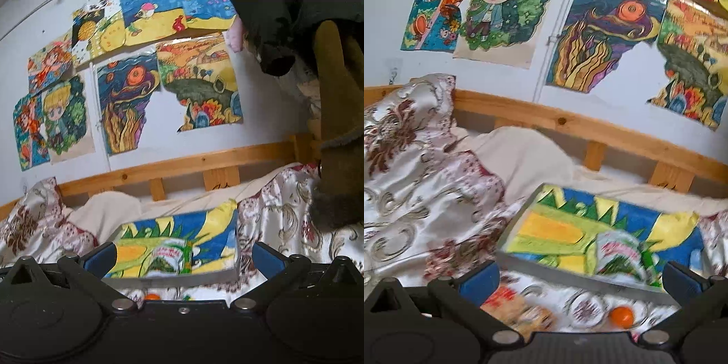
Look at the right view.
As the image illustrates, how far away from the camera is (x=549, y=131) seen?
67.2 centimetres

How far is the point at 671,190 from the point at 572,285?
1.389 feet

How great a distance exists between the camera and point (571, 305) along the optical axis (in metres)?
0.32

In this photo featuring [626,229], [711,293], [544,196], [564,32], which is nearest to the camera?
[711,293]

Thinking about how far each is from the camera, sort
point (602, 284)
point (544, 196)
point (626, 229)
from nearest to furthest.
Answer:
1. point (602, 284)
2. point (626, 229)
3. point (544, 196)

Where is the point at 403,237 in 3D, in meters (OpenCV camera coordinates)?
(-0.199, 0.071, 0.308)

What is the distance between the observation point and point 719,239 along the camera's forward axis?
1.492 feet

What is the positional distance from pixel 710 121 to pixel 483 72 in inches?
27.09

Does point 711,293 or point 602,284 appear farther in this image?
point 602,284

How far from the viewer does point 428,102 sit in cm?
50.3

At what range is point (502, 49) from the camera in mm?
674

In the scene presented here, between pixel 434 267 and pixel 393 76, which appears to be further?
pixel 393 76

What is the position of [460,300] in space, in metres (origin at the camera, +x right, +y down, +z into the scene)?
(-0.030, 0.039, 0.077)

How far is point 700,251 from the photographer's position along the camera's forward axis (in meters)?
0.41

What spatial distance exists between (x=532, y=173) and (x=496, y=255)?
0.26 meters

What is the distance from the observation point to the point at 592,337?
56 mm

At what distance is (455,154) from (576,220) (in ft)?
0.94

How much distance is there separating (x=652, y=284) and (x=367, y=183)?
19.47 inches

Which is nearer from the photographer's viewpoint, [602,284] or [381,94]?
[602,284]

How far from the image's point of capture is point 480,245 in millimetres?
366

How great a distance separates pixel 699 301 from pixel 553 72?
70.3 centimetres

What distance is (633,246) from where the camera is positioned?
43.0 cm

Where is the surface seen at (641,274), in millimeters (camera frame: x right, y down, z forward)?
(148, 145, 364)
